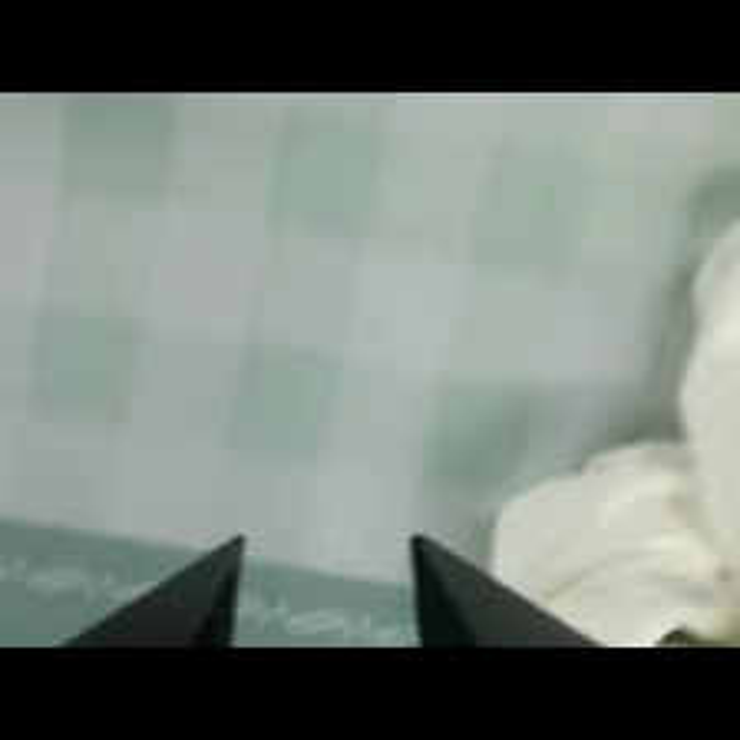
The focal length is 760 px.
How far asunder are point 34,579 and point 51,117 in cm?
18.0

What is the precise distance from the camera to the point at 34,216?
0.947 feet

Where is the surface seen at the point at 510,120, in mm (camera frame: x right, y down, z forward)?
(71, -109, 283)

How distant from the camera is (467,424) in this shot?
304mm

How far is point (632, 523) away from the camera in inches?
12.07

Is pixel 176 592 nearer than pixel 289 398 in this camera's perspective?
Yes

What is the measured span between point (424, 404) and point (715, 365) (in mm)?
116

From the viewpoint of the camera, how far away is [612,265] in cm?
29.4

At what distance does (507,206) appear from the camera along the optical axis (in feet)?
0.95

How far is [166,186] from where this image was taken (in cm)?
28.7

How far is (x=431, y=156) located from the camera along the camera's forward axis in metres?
0.28

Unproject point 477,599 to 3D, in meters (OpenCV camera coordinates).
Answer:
(0.031, 0.038, 0.152)

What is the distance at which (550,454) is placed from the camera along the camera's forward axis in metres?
0.31

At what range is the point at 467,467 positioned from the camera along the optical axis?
12.06 inches

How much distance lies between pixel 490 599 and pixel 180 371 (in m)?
0.18

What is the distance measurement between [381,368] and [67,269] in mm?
127

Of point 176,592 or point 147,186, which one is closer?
point 176,592

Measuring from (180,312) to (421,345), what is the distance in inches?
3.75

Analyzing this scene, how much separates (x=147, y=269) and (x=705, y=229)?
21.5 cm

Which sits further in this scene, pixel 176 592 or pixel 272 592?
pixel 272 592

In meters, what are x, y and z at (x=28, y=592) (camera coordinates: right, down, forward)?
(-0.119, 0.074, 0.307)
